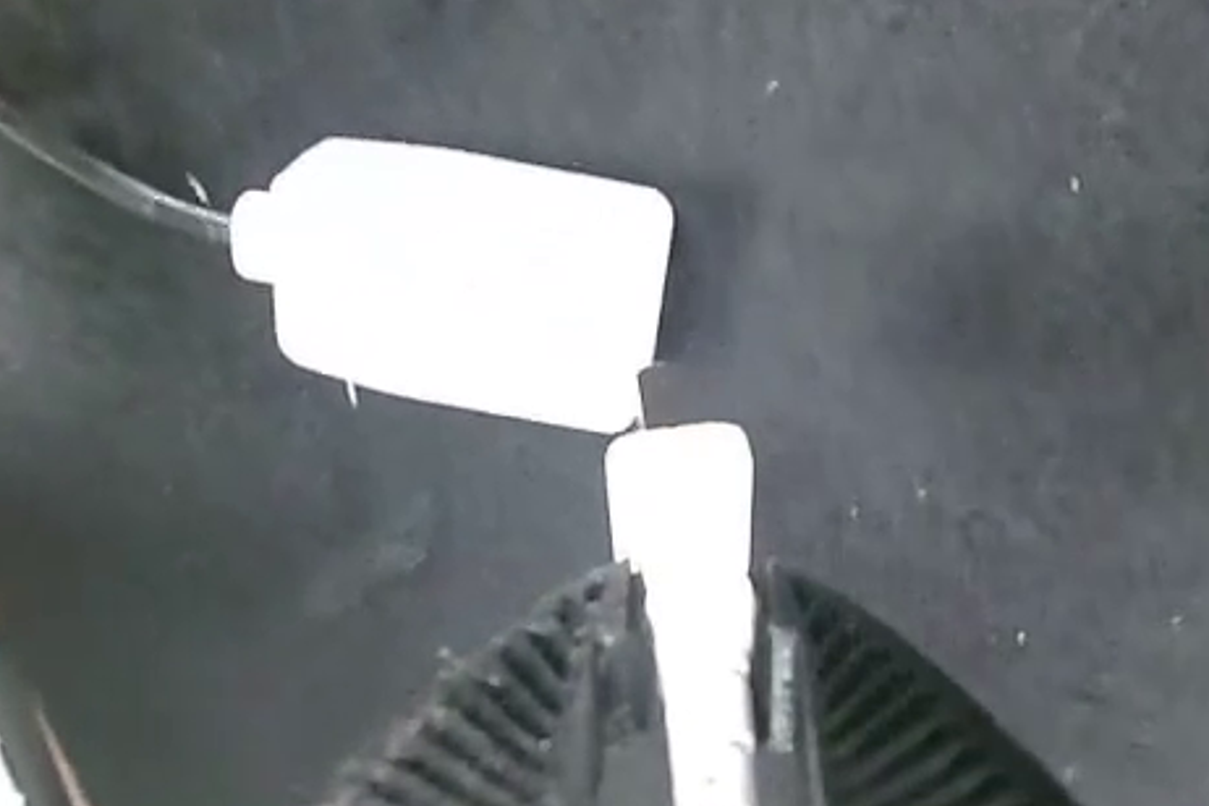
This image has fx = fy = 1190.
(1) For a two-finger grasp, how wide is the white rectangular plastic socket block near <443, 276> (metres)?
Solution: 0.032 m.
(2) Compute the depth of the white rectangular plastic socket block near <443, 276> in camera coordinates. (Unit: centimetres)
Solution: 14.9 cm.
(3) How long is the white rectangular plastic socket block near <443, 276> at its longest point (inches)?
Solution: 2.1 in.
